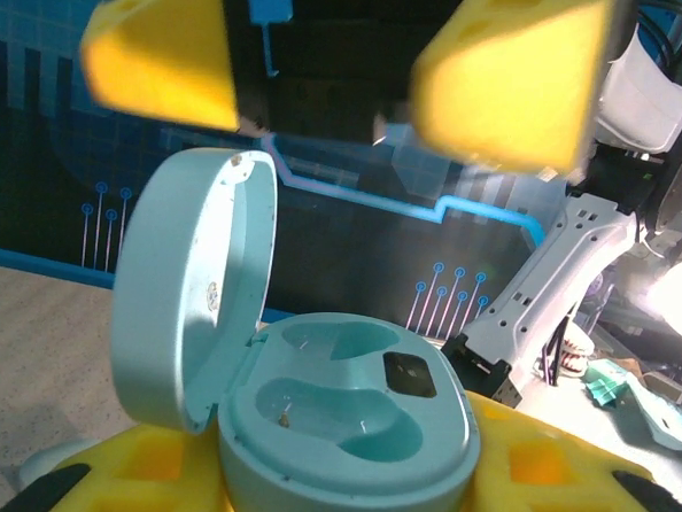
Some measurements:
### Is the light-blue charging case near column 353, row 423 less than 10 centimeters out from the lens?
Yep

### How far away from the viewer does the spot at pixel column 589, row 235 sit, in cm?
41.2 centimeters

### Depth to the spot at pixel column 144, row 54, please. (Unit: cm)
13.1 centimeters

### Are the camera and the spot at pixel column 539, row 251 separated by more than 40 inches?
Nope

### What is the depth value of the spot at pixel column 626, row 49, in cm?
27.7 centimeters

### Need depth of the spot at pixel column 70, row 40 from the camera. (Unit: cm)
60.3 centimeters

